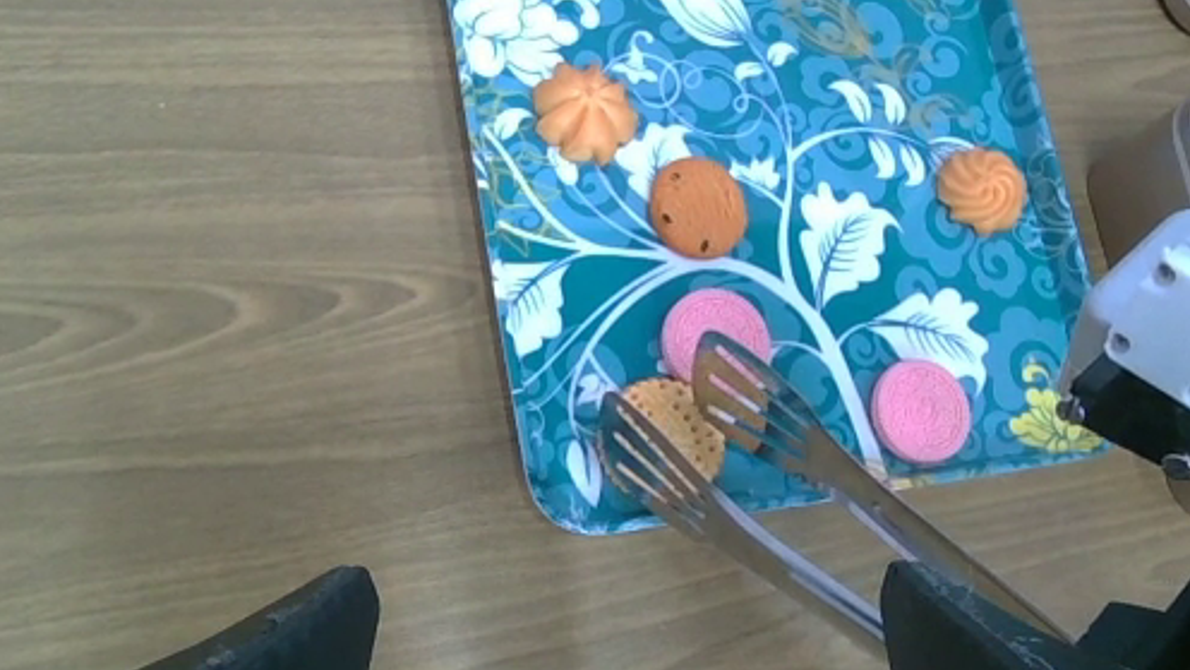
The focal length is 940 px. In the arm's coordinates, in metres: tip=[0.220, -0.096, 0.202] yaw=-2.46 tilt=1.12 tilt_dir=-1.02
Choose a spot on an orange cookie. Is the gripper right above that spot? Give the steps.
Orange cookie: pixel (694, 198)
Going straight down, the gripper lands at: (497, 645)
Gap right in the image ≈ 0.073 m
Gap up in the image ≈ 0.176 m
Image right, in the arm's axes = (cos(yaw), sin(yaw)) = (cos(-2.46), sin(-2.46)) = (-0.777, -0.630)
Image up, in the arm's axes = (-sin(yaw), cos(yaw)) = (0.630, -0.777)
Move = gap right × image right + gap up × image up = 0.073 × (-0.777, -0.630) + 0.176 × (0.630, -0.777) = (0.054, -0.183) m
Goal = tip + move = (0.220, -0.096) + (0.054, -0.183) = (0.274, -0.279) m
Length of the move = √(0.054² + (-0.183)²) = 0.191 m
Lined up (within 0.02 m)? 0.191 ≥ 0.02, so no
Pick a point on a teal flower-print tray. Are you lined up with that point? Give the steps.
Teal flower-print tray: pixel (785, 46)
Going straight down, the gripper lands at: (497, 645)
Gap right in the image ≈ 0.120 m
Gap up in the image ≈ 0.258 m
Image right, in the arm's axes = (cos(yaw), sin(yaw)) = (cos(-2.46), sin(-2.46)) = (-0.777, -0.630)
Image up, in the arm's axes = (-sin(yaw), cos(yaw)) = (0.630, -0.777)
Move = gap right × image right + gap up × image up = 0.120 × (-0.777, -0.630) + 0.258 × (0.630, -0.777) = (0.069, -0.276) m
Goal = tip + move = (0.220, -0.096) + (0.069, -0.276) = (0.289, -0.372) m
Length of the move = √(0.069² + (-0.276)²) = 0.284 m
Lined up (within 0.02 m)? 0.284 ≥ 0.02, so no
